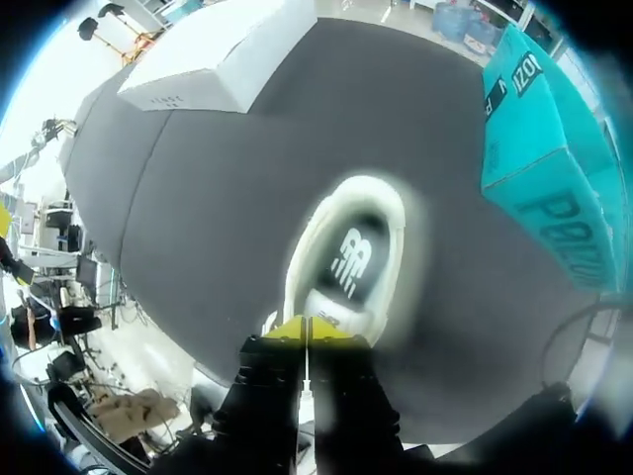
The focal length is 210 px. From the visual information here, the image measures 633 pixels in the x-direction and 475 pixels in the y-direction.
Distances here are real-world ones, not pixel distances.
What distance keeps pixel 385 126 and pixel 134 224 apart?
0.463m

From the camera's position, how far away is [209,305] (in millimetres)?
260

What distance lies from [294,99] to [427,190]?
21.7cm

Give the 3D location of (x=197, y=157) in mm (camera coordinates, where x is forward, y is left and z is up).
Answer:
(275, 176, 128)

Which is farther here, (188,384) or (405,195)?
(188,384)

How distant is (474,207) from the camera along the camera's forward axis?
0.661ft

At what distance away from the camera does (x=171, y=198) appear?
0.282 meters

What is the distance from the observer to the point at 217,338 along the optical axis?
0.257m

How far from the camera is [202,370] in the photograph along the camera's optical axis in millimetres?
753

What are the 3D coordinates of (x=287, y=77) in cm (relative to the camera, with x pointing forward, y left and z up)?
(25.2, 3.5, 25.2)

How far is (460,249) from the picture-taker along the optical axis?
20.5 cm

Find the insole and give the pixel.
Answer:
[351, 261]

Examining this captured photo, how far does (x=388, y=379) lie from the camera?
0.213m

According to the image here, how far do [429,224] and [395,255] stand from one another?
4.19 inches

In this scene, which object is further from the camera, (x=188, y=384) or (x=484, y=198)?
(x=188, y=384)

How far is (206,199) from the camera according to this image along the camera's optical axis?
267 millimetres

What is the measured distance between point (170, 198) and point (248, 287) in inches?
7.87

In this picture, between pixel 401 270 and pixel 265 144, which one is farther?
pixel 265 144

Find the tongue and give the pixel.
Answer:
(326,312)
